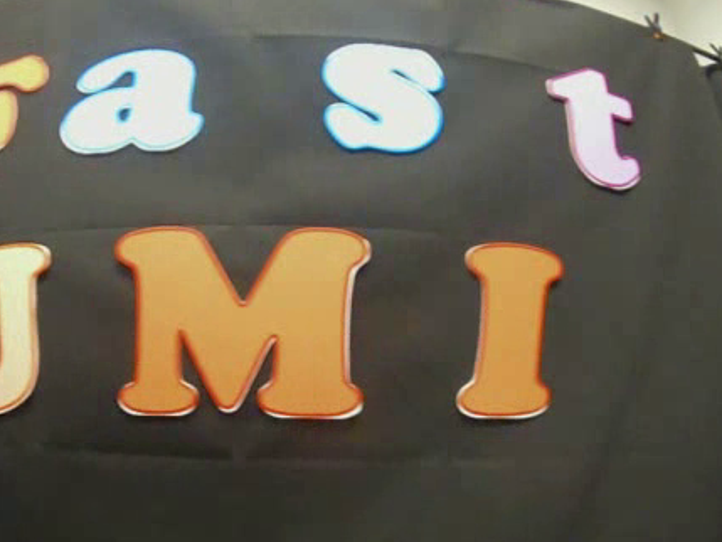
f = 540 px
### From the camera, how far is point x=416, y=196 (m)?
0.842 meters

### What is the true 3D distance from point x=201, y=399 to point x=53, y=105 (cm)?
60.5 centimeters

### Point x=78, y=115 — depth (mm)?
753 millimeters

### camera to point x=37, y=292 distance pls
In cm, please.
69.4 centimeters

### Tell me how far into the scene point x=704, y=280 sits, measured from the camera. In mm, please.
954 millimeters

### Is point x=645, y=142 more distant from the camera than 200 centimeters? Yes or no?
No

